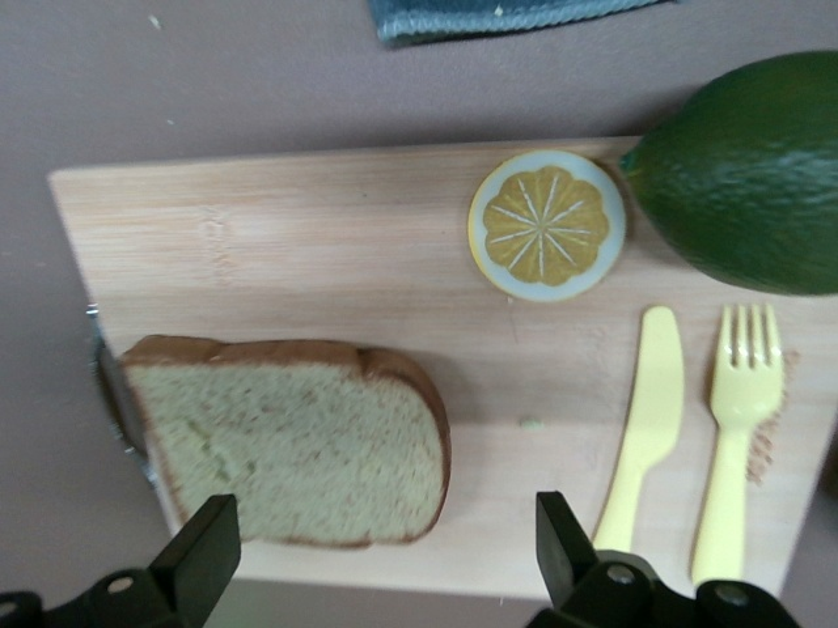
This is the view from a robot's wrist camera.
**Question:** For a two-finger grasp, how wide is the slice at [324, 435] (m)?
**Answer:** 0.146 m.

